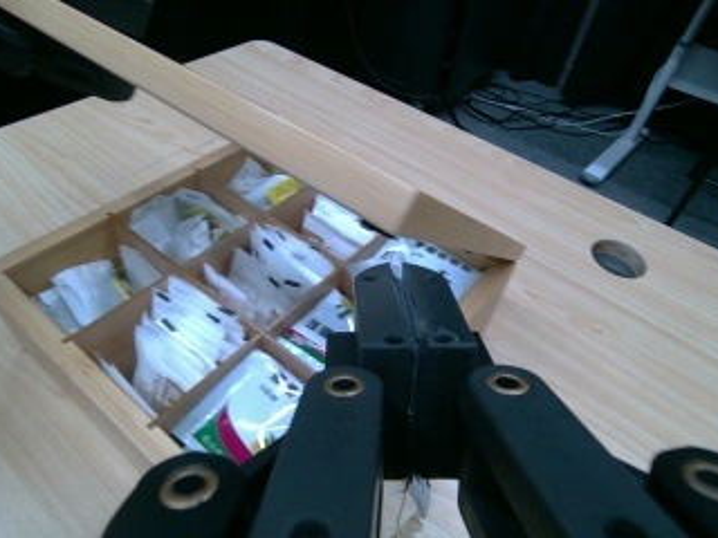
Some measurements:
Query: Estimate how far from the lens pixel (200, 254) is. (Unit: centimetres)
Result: Approximately 29.3 centimetres.
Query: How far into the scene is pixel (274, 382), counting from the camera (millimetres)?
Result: Approximately 246 millimetres.
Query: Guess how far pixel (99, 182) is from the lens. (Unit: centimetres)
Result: Approximately 43.9 centimetres.
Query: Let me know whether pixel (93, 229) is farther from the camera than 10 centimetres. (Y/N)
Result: Y.
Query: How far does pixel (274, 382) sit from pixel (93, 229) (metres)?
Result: Approximately 0.159 metres.
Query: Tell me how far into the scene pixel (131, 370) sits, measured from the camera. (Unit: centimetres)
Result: Approximately 26.7 centimetres.
